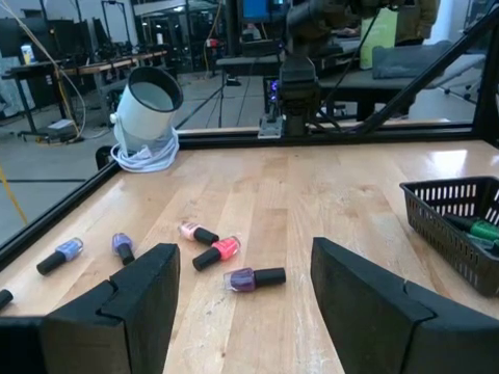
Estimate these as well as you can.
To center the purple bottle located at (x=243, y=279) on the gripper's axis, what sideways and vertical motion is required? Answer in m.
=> Right by 0.021 m; down by 0.147 m.
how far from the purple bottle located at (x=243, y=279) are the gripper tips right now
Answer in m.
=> About 0.245 m.
